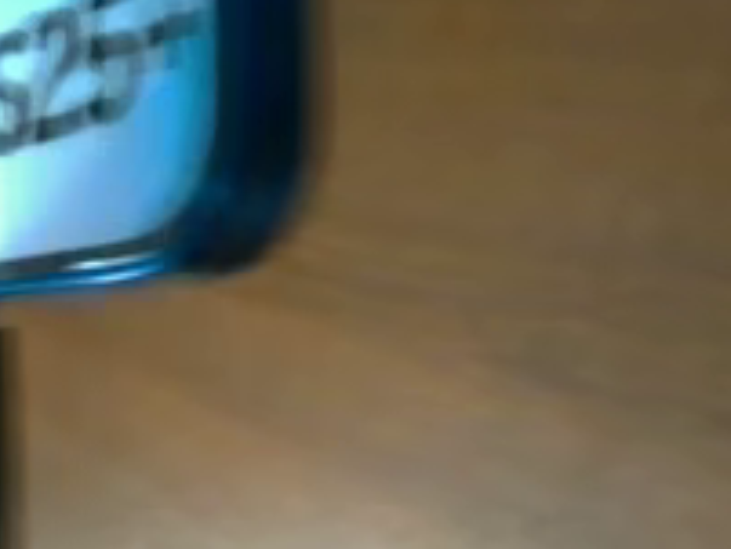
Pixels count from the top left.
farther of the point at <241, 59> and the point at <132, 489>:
The point at <132, 489>
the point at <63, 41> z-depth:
7.2 centimetres
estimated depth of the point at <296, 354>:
45.4 centimetres
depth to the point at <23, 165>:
7.5 centimetres
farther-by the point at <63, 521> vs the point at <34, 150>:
47.5 centimetres
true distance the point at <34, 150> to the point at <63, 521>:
50.6 centimetres
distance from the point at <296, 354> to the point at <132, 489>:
11.6 centimetres
